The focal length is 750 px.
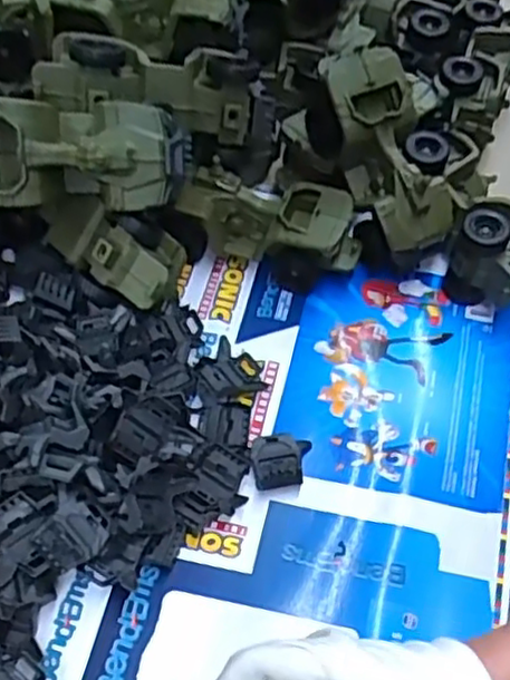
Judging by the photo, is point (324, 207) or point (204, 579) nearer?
point (204, 579)

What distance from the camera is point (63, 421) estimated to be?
22.50 inches

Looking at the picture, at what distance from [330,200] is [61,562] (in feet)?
1.343

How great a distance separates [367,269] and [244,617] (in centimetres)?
36.8

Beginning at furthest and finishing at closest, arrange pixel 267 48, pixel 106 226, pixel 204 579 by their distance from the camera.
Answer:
pixel 267 48 > pixel 106 226 > pixel 204 579

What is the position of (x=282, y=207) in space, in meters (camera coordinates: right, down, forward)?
(0.027, -0.112, 0.731)

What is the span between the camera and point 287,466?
60.3 centimetres

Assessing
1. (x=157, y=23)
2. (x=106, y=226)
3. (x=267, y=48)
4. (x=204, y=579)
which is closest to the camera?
(x=204, y=579)

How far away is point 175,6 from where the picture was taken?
0.746m

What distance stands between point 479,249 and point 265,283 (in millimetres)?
199

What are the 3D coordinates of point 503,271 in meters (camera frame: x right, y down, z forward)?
(0.226, -0.056, 0.703)

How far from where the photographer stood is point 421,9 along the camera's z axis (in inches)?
35.41

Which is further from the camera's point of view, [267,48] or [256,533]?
[267,48]

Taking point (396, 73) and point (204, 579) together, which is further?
point (396, 73)

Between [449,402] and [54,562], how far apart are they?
0.366m

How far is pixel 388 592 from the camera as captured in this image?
55.1 cm

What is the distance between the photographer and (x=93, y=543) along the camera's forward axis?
528 millimetres

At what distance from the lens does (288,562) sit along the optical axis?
1.867 feet

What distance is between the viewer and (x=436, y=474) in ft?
2.027

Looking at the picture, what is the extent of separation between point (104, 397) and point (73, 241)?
17.7cm

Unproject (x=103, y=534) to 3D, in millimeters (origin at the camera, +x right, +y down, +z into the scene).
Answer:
(-112, 144, 533)

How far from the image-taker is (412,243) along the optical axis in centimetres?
71.7

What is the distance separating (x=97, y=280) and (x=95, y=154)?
10.9 centimetres
